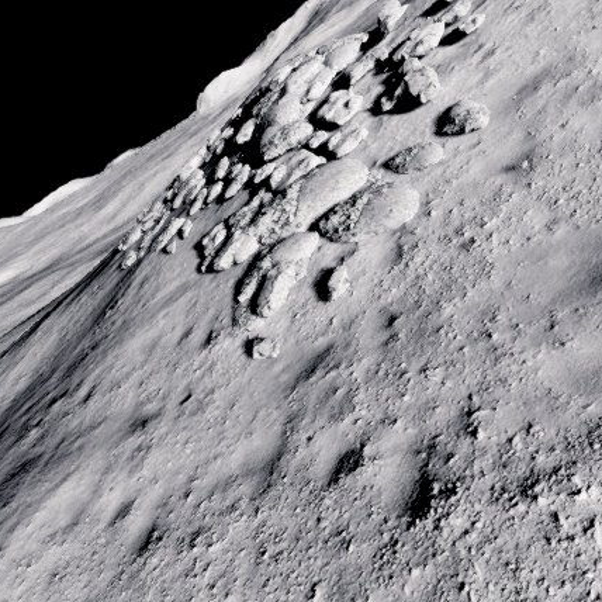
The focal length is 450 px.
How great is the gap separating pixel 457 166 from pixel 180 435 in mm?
6614

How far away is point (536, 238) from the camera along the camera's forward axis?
249 inches

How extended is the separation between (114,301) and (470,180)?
11545 mm

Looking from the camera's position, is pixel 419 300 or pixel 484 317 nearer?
pixel 484 317

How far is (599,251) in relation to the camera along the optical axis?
563cm

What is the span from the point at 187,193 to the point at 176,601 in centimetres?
1407

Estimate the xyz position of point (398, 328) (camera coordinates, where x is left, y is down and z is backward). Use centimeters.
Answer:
(-136, 43, -654)

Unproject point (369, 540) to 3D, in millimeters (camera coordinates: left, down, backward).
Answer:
(-702, 2488, -4439)

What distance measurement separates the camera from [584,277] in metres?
5.46

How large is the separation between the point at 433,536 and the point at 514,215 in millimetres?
4628

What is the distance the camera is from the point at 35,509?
809cm

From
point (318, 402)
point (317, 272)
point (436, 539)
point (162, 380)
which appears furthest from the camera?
point (162, 380)

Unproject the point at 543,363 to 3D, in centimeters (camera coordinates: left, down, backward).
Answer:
(-253, 69, -492)

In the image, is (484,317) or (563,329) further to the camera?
(484,317)

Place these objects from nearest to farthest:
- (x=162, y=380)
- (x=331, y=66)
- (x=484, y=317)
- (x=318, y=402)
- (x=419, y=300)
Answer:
(x=484, y=317)
(x=318, y=402)
(x=419, y=300)
(x=162, y=380)
(x=331, y=66)

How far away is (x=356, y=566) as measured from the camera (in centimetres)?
431

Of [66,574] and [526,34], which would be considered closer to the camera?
[66,574]

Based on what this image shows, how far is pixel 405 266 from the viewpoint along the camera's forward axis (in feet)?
24.3

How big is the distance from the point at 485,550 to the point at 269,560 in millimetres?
2367

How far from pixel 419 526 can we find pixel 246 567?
6.97ft

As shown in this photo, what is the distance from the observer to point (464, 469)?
4.50m

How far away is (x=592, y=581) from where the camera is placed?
132 inches

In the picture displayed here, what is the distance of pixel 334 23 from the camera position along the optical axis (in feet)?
91.3
